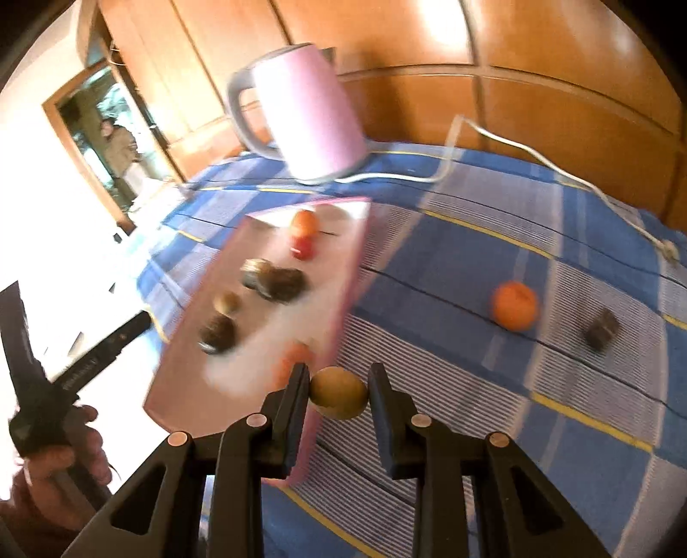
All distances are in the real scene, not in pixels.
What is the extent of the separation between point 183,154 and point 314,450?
1.458m

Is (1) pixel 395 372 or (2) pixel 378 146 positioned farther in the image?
(2) pixel 378 146

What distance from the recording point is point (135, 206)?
0.536m

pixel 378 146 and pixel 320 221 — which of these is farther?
pixel 378 146

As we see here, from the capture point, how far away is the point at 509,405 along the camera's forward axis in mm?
146

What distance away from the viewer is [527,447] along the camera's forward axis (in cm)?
12.3

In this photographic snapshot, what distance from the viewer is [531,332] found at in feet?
0.566

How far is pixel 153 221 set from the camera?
0.577 m

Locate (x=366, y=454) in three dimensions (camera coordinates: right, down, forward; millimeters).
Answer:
(19, 104, 155)

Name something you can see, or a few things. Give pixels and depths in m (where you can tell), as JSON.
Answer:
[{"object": "pink-rimmed tray", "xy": [344, 301], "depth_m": 0.211}, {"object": "round yellow-brown fruit", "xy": [339, 393], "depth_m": 0.111}, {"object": "white cord", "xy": [515, 146]}, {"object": "carrot", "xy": [296, 354], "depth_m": 0.194}]

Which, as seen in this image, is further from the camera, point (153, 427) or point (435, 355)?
point (153, 427)

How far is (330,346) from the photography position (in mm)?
188

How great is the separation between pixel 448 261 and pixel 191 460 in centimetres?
24.9

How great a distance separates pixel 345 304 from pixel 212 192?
583 millimetres

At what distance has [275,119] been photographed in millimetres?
328

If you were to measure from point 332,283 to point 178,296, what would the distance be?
0.238m

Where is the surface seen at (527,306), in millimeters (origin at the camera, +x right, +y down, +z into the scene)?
(139, 5, 157)

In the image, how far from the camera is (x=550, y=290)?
0.612 feet
